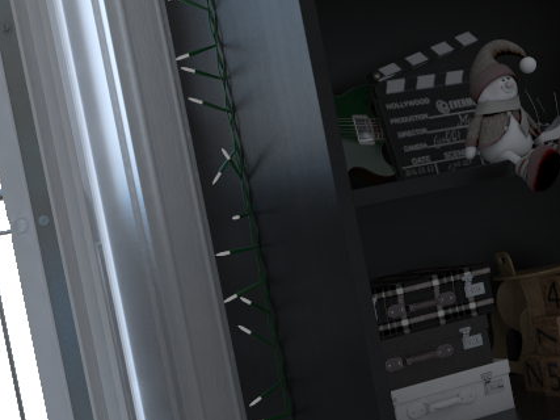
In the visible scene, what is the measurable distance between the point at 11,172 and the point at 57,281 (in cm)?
11

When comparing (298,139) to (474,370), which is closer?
(298,139)

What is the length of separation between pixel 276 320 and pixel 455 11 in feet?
2.00

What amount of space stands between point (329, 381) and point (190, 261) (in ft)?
1.03

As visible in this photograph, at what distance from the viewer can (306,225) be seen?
1.33 metres

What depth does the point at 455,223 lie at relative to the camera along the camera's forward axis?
1737mm

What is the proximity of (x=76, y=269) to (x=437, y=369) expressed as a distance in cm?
53

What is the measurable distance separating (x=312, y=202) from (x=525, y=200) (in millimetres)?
596

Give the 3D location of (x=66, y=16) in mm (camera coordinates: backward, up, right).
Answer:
(-1658, 277, -306)

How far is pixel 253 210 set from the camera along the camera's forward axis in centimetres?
144

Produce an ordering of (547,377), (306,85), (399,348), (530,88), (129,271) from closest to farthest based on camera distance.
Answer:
(306,85) → (399,348) → (547,377) → (129,271) → (530,88)

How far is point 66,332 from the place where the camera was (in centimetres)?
107

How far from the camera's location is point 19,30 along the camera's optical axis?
42.3 inches

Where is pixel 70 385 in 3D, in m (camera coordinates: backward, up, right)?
(-1.07, -0.16, -0.20)

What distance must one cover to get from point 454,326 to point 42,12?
2.15 ft

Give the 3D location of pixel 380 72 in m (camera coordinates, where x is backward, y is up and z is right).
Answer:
(-1.62, 0.19, 0.14)

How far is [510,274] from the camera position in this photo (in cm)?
166

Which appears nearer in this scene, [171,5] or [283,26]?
[283,26]

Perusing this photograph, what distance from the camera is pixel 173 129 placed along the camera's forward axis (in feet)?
5.16

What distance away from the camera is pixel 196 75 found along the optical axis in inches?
59.6

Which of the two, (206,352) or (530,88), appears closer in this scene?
(206,352)

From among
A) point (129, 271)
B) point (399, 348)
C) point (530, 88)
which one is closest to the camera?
point (399, 348)

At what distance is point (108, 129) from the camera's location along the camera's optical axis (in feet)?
5.21
